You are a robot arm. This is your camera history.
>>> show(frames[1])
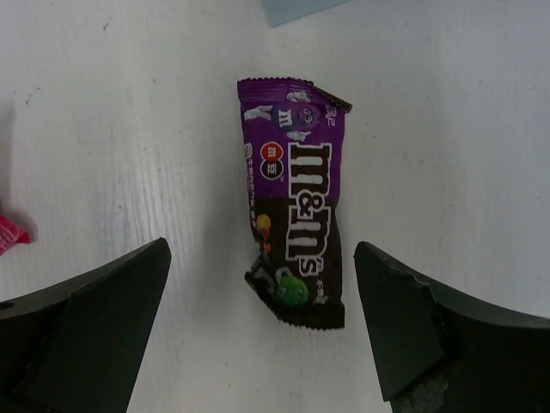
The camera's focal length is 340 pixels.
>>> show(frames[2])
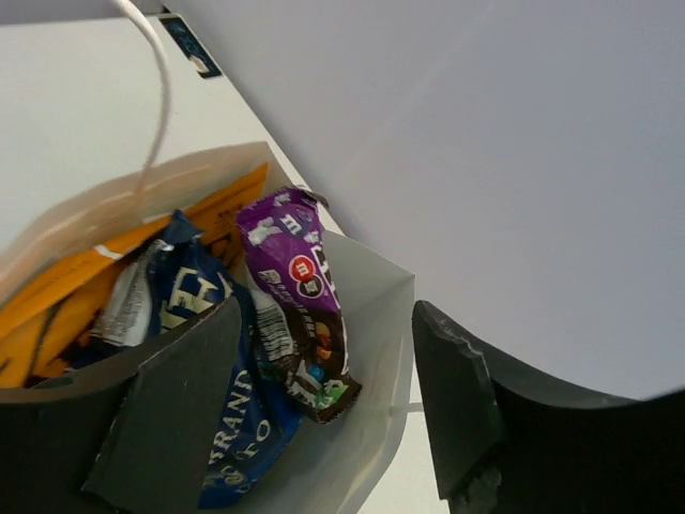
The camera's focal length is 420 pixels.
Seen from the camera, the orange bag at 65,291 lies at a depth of 15.3 cm.
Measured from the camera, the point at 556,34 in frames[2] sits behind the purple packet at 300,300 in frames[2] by 14.6 cm.
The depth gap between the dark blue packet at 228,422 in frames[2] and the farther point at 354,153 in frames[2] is 34.6 cm.
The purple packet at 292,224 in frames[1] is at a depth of 17.0 cm.
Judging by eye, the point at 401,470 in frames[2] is 47.1 cm from the camera.
